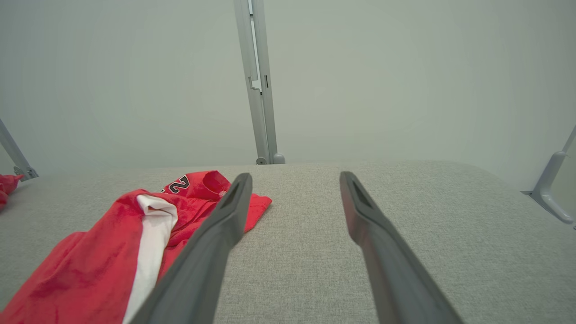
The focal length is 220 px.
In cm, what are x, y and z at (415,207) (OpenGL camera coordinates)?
(18.0, -6.5, -31.2)

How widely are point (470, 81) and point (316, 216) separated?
645mm

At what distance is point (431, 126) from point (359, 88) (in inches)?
10.15

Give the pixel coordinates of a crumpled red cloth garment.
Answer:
[81,261]

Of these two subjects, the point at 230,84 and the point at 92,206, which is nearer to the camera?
the point at 92,206

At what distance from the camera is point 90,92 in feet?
2.318

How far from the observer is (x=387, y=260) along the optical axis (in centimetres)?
6.5

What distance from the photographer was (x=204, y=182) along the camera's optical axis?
0.322 meters

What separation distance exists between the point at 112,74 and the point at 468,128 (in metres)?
1.117

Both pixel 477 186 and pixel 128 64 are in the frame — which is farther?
pixel 128 64

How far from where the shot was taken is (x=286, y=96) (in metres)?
0.683

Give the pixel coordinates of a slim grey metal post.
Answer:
[256,81]

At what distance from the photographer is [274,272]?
0.763 feet

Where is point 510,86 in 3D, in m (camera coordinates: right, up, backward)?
(0.635, 0.214, -0.609)

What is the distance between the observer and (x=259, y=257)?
250 mm

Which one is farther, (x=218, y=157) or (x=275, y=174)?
(x=218, y=157)

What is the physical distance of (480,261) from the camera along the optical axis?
23.0 centimetres

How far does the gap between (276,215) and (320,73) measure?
0.484 metres

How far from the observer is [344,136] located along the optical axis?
0.726 m
